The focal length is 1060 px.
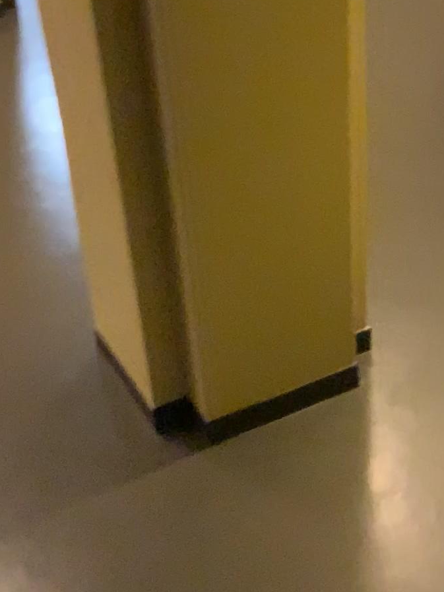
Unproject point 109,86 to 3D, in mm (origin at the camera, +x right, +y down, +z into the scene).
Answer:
(-297, -558, 2805)

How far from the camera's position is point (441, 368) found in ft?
11.7

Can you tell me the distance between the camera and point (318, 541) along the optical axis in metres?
3.00

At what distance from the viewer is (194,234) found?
2.97 m

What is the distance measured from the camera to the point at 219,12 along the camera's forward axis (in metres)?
2.64

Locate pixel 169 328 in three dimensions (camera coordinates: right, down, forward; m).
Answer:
(-0.16, 0.10, 3.23)

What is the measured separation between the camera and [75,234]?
3697 mm

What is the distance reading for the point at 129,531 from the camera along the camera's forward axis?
10.2 ft

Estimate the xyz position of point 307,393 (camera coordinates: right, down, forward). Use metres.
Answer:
(0.28, 0.32, 3.49)

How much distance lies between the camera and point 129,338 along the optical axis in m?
3.32

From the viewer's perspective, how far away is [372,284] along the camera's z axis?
3970 millimetres

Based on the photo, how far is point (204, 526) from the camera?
10.1 feet
